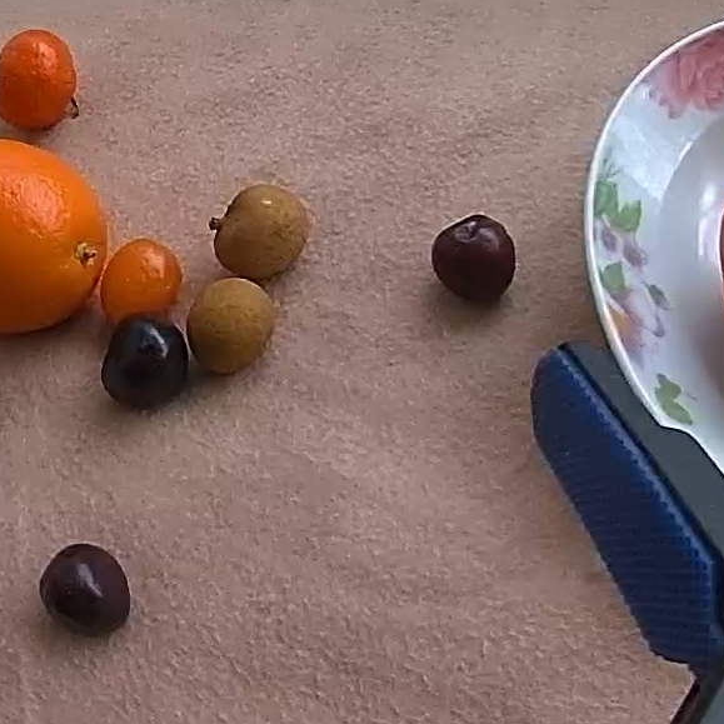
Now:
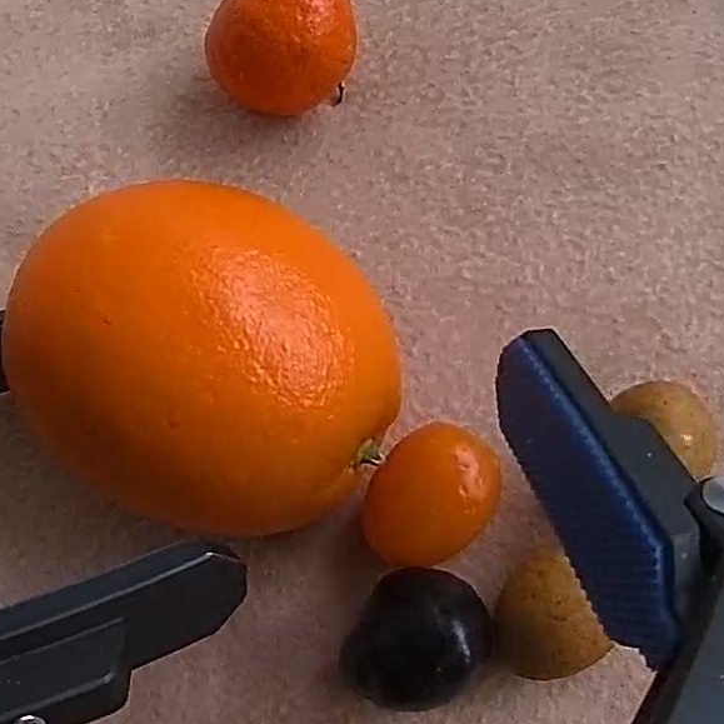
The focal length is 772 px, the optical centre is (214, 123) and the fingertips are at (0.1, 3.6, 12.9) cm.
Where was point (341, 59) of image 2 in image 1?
[66, 81]
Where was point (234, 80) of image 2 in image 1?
[7, 110]
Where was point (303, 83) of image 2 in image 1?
[44, 99]
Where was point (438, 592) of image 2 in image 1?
[145, 321]
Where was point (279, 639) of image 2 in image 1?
[73, 394]
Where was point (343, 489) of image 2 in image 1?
[78, 274]
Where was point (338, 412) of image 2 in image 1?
[70, 235]
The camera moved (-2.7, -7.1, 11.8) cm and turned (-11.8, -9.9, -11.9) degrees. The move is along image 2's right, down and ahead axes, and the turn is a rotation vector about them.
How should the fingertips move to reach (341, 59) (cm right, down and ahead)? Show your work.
Match in image 1: (66, 81)
Lens distortion: small
With the camera's turn undone = (66, 81) rotated by (11.8, 9.9, 11.9) degrees = (227, -96)
Disparity in y = -96 - 59 = -155 px
Pixels from centre = -96 - 123 = -219 px
Depth = (focal length · move down - pixels from centre · move ahead) / disparity = (772 · (-7.1) - (-219) · 11.8) / (-155) = (-5481.2 - (-2584.2)) / (-155) = -2897 / (-155) = 18.7 cm
Right of the camera = (x - centre x) · depth / focal length = (341 - 214) · 18.7 / 772 = 3.1 cm
Down from the camera = (y - centre y) · depth / focal length = (59 - 123) · 18.7 / 772 = -1.6 cm
Offset = (right, down, depth) - fingertips = (3.1, -1.6, 18.7) - (0.1, 3.6, 12.9) = (3.0, -5.2, 5.8) cm
Between the fingers? no
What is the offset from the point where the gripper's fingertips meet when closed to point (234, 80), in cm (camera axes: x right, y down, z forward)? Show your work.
Match in image 1: (7, 110)
Lens distortion: small
With the camera's turn undone = (7, 110) rotated by (11.8, 9.9, 11.9) degrees = (164, -77)
Disparity in y = -77 - 80 = -157 px
Pixels from centre = -77 - 123 = -200 px
Depth = (focal length · move down - pixels from centre · move ahead) / disparity = (772 · (-7.1) - (-200) · 11.8) / (-157) = (-5481.2 - (-2360)) / (-157) = -3121.2 / (-157) = 19.9 cm
Right of the camera = (x - centre x) · depth / focal length = (234 - 214) · 19.9 / 772 = 0.5 cm
Down from the camera = (y - centre y) · depth / focal length = (80 - 123) · 19.9 / 772 = -1.1 cm
Offset = (right, down, depth) - fingertips = (0.5, -1.1, 19.9) - (0.1, 3.6, 12.9) = (0.4, -4.7, 7.0) cm
Between the fingers? no
